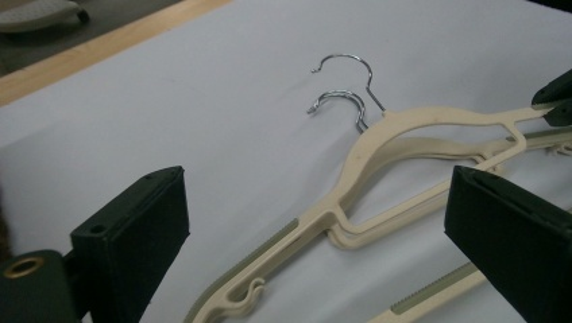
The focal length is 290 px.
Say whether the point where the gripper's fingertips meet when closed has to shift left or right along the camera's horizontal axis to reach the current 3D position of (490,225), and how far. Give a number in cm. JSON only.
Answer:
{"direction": "right", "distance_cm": 4.4}

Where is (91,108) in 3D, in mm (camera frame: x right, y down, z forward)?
(-211, -58, 314)

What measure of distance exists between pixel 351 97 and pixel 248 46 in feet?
0.497

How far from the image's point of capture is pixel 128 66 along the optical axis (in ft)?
1.159

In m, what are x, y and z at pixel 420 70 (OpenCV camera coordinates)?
(0.152, -0.103, 0.330)

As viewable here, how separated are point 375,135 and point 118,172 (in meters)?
0.232

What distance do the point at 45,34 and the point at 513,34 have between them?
76.56 inches

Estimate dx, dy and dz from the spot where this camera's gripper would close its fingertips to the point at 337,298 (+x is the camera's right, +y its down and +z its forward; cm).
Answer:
(2.6, 8.6, 8.6)

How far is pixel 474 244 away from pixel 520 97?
30.1 cm

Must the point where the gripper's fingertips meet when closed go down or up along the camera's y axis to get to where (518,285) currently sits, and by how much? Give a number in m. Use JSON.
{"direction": "down", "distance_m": 0.023}

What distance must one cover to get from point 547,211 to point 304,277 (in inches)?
6.52

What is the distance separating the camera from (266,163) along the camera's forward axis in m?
0.266

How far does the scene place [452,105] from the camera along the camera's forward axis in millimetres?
298

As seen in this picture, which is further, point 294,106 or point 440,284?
point 294,106

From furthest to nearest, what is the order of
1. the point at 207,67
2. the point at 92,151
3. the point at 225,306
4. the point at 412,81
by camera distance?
the point at 207,67
the point at 412,81
the point at 92,151
the point at 225,306

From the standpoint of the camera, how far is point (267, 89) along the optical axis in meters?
0.321

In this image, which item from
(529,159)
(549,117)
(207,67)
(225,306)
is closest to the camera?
(225,306)

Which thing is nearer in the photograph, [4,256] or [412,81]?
[4,256]

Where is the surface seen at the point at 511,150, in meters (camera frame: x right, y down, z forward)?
(0.195, -0.010, 0.251)

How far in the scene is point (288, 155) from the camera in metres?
0.270

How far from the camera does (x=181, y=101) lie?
31.5 cm

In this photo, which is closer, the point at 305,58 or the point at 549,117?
the point at 549,117

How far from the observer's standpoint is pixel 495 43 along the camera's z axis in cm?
35.2

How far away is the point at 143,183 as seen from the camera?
3.19 inches

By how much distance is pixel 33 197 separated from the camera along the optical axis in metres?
0.253

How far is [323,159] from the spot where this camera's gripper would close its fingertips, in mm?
155

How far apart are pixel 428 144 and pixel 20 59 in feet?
5.975
